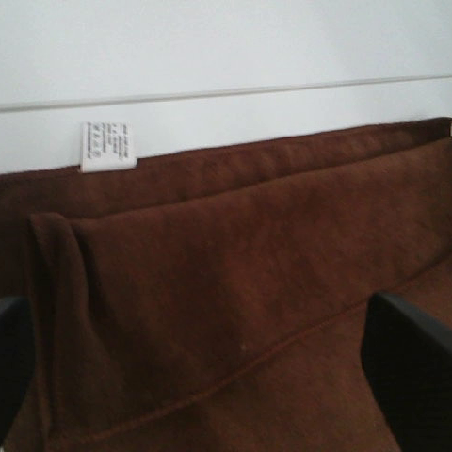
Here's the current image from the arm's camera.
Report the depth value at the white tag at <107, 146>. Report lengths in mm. 242
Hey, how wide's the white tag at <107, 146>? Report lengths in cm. 2.6
